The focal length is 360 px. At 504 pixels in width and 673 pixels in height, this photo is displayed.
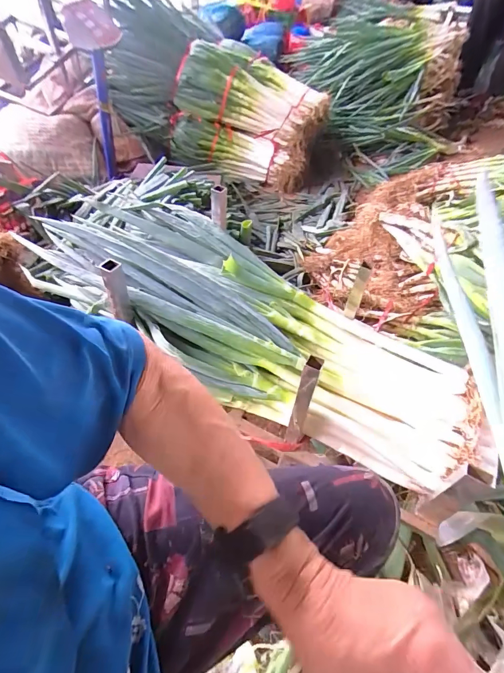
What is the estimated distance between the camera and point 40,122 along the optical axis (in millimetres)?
1459

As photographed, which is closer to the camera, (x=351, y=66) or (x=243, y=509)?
(x=243, y=509)

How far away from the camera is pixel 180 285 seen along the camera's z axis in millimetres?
696

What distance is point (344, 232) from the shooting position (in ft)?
4.448

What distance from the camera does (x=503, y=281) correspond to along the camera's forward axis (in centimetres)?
35.7

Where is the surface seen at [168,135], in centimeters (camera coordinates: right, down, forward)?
(-37.3, -89.2, 160.6)

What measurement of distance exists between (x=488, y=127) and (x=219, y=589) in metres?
2.671

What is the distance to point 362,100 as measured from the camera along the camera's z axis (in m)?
1.821

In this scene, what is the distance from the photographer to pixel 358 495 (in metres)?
0.368

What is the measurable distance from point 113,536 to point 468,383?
26.03 inches

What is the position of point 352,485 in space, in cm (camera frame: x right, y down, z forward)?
(10.5, 15.5, 37.6)

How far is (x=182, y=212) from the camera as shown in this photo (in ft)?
2.739

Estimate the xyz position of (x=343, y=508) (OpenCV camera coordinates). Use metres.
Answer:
(0.091, 0.171, 0.358)

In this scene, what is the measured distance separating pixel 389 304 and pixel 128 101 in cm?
141.0

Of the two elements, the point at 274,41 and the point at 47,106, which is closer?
the point at 47,106

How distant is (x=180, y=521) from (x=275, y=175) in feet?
5.021

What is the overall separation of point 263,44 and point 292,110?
1046 millimetres

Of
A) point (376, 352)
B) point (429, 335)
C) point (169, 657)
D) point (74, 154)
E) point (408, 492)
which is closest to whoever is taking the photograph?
point (169, 657)

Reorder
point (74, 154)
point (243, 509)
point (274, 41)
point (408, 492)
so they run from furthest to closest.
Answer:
point (274, 41), point (74, 154), point (408, 492), point (243, 509)

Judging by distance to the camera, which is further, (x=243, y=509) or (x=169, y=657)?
(x=169, y=657)

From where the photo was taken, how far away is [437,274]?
0.991m

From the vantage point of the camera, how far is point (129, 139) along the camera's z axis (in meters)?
1.557

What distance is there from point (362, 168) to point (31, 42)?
1.526m
